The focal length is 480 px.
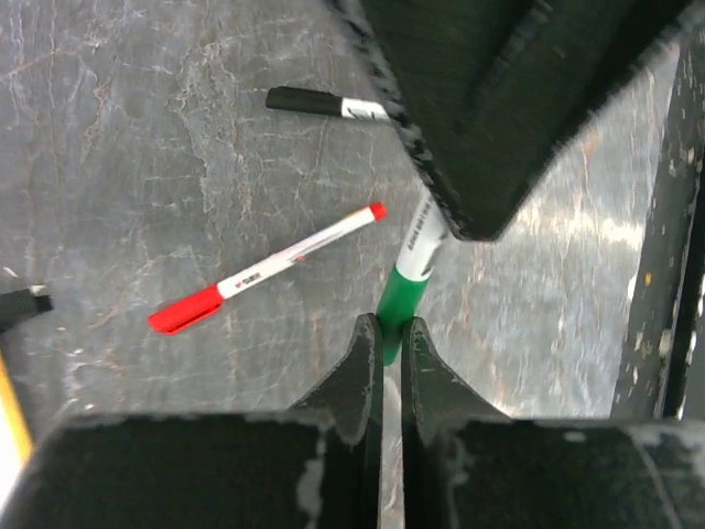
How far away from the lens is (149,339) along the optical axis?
0.914 feet

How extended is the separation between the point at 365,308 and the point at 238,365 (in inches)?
3.05

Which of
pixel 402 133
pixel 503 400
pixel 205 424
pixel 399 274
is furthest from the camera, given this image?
pixel 503 400

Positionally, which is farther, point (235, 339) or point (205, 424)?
point (235, 339)

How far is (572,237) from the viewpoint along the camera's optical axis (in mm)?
259

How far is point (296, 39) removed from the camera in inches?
10.92

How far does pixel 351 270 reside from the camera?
27.0cm

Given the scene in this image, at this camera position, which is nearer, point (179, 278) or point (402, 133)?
point (402, 133)

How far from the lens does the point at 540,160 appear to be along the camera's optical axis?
0.096m

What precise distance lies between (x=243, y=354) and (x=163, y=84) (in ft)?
0.526

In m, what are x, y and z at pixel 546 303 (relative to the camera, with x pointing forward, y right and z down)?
(0.259, 0.110, 0.022)

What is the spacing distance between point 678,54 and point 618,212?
0.100 metres

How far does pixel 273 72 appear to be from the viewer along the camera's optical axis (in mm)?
278

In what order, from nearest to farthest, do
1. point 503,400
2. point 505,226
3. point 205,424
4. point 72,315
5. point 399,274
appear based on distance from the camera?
point 205,424
point 505,226
point 399,274
point 503,400
point 72,315

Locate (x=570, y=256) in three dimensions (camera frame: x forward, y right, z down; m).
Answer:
(0.259, 0.123, -0.005)

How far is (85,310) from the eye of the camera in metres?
0.283

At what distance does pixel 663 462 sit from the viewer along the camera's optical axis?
0.030 meters

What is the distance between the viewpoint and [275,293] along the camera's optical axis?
27.3cm

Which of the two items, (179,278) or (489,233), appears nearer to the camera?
(489,233)

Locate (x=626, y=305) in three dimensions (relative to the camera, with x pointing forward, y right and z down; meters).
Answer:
(0.255, 0.155, 0.023)

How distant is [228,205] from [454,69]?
0.718 ft

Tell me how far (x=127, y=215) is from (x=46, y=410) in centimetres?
11.7

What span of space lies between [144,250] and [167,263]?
1.5 cm
